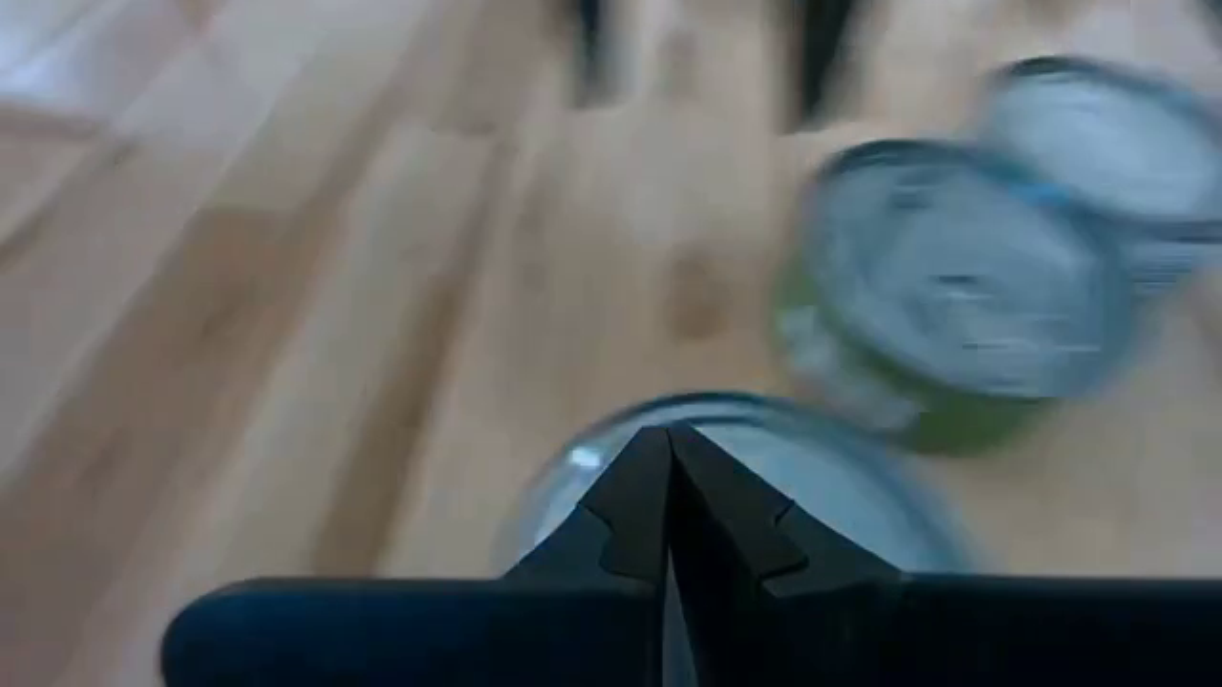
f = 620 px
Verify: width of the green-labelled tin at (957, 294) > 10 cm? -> No.
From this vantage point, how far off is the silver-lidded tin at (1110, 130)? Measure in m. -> It's about 0.195 m away.
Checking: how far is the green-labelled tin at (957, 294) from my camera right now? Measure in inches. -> The camera is 6.0 in from the green-labelled tin at (957, 294).
